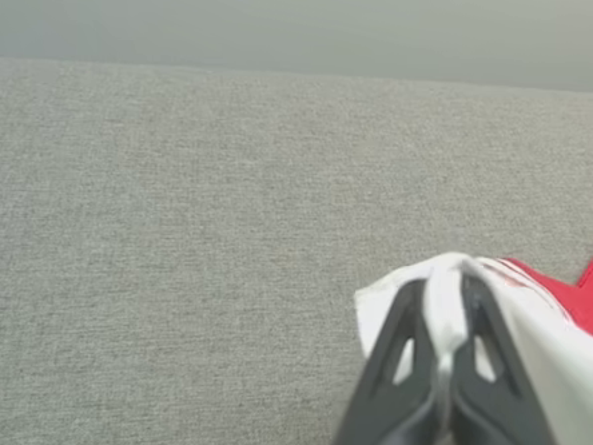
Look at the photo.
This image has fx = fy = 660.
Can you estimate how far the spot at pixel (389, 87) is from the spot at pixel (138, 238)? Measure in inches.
Approximately 9.0 inches.

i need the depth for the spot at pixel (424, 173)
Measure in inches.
It's 14.3 inches away.

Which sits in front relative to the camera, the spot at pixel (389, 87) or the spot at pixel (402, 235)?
The spot at pixel (402, 235) is in front.

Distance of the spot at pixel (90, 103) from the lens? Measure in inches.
Depth: 15.9 inches.

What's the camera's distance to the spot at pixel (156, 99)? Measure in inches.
Roughly 16.2 inches.

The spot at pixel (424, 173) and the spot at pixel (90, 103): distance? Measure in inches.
Straight line: 7.7 inches.

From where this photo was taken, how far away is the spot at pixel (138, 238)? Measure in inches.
The spot at pixel (138, 238) sits about 12.2 inches away.

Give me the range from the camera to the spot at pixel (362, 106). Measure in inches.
The depth is 16.8 inches.

